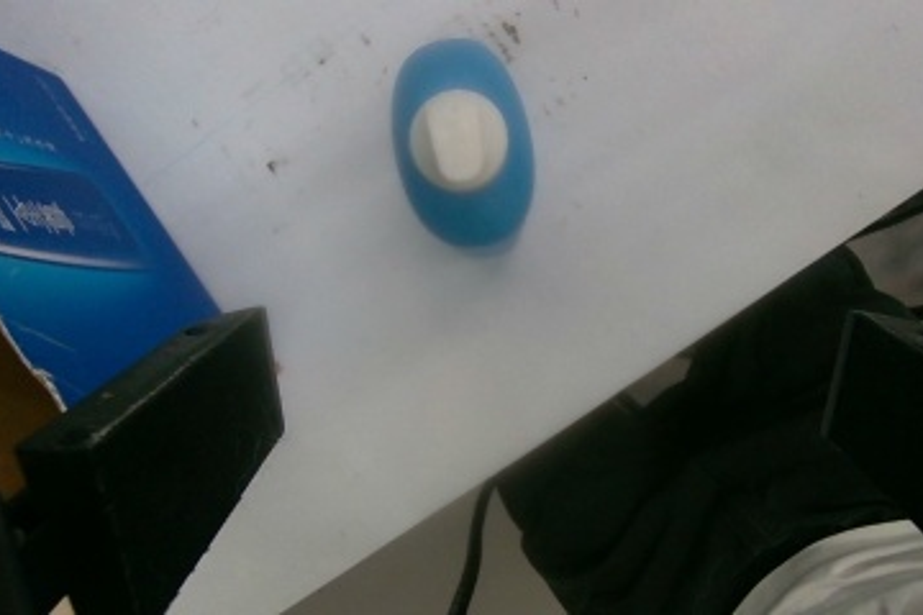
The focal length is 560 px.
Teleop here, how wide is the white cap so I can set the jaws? 3.1 cm
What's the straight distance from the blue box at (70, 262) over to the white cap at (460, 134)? 21.7 cm
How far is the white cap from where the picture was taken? 17.9 cm
